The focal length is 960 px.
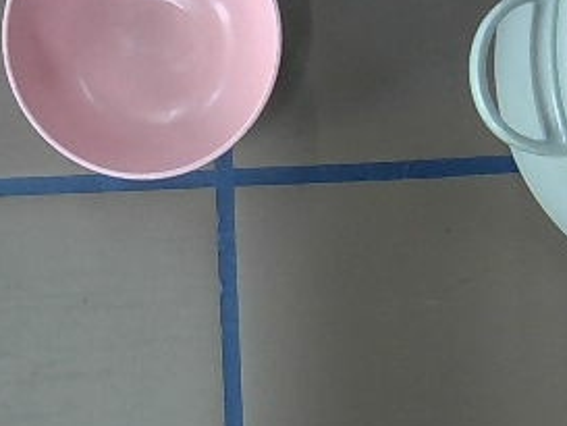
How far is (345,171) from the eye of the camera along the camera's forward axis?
0.519 meters

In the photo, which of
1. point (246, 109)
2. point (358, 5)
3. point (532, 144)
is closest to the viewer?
point (532, 144)

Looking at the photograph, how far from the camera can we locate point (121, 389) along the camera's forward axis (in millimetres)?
526

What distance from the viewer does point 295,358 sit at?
20.70 inches

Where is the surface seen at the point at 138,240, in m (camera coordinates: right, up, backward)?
(-0.079, -0.015, -0.520)

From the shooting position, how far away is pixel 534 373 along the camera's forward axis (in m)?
0.528

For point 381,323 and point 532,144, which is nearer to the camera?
point 532,144

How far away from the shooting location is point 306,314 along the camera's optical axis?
1.720ft

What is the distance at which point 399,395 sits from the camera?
1.732 ft

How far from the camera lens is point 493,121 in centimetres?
40.5

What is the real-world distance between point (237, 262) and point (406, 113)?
0.397ft

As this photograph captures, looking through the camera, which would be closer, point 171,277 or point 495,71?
point 495,71

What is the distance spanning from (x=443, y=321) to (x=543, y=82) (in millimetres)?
167

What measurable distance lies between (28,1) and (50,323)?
0.567 feet

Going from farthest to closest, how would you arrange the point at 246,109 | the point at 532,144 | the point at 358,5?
the point at 358,5, the point at 246,109, the point at 532,144

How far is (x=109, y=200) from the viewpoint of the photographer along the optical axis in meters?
0.519

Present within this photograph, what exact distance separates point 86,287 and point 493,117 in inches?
9.51

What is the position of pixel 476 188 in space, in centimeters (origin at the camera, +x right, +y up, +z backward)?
(10.4, 1.3, -52.1)

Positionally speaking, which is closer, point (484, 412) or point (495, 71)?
point (495, 71)

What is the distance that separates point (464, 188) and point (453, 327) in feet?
0.249

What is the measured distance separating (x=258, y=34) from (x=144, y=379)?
0.197 meters

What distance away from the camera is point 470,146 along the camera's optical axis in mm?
519

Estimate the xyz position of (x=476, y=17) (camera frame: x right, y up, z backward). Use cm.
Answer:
(10.2, 10.3, -51.5)
